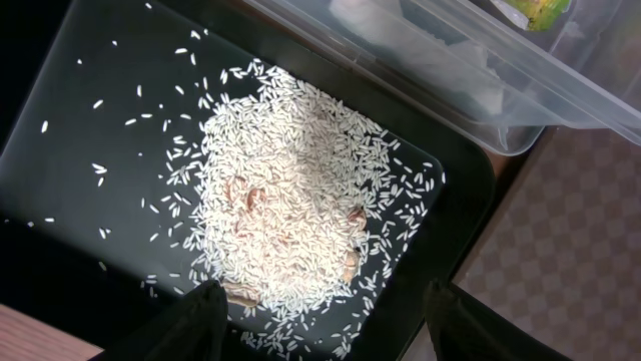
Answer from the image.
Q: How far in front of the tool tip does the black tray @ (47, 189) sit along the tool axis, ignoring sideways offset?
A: The black tray @ (47, 189) is 0.10 m ahead.
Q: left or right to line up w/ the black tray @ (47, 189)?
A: It's left for the black tray @ (47, 189).
